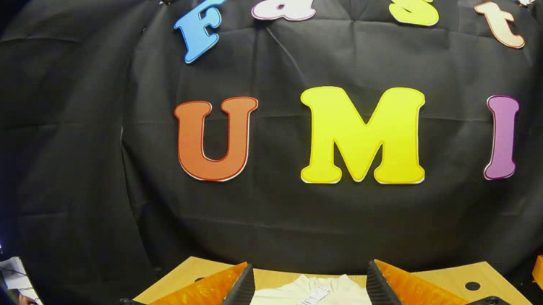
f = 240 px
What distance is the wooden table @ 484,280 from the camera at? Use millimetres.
approximately 351 millimetres
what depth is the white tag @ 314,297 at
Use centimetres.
approximately 49 centimetres
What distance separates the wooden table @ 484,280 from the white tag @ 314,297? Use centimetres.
approximately 53 centimetres
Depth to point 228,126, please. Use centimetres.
approximately 71 centimetres
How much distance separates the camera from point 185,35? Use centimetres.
approximately 79 centimetres
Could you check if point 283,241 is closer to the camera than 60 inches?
yes
